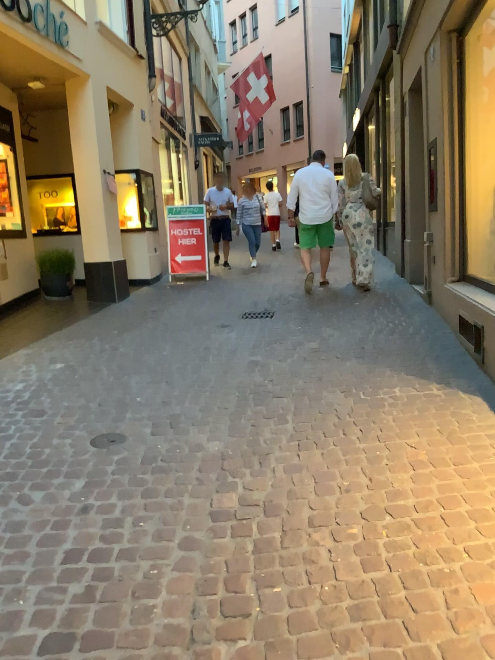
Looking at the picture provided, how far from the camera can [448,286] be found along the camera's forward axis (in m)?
4.79

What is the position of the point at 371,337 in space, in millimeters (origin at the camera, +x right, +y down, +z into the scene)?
(1070, 128, 4719)

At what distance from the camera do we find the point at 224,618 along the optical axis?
1.74m

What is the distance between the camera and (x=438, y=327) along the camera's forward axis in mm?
4785

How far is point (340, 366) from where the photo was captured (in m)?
4.08

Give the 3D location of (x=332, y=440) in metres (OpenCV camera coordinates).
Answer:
(0.45, 0.62, 2.88)

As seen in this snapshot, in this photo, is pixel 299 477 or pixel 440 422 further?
pixel 440 422

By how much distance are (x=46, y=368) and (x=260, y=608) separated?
3.19 m

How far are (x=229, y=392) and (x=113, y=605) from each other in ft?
6.64

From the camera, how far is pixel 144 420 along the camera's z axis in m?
3.34

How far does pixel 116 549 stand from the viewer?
211 centimetres

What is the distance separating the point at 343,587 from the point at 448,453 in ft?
3.39

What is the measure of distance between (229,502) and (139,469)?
1.88ft

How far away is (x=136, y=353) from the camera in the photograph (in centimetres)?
477

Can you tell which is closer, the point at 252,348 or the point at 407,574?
the point at 407,574

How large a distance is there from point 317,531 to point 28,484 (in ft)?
4.57

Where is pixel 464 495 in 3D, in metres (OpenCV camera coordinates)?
(0.89, 0.70, 2.25)

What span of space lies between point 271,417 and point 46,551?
1517mm

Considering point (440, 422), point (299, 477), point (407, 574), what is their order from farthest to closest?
point (440, 422) > point (299, 477) > point (407, 574)

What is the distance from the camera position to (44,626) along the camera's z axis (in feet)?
5.67

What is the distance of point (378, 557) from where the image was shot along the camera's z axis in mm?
1937

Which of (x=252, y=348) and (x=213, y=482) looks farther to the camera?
(x=252, y=348)

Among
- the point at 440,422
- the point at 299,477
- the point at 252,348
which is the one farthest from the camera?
the point at 252,348
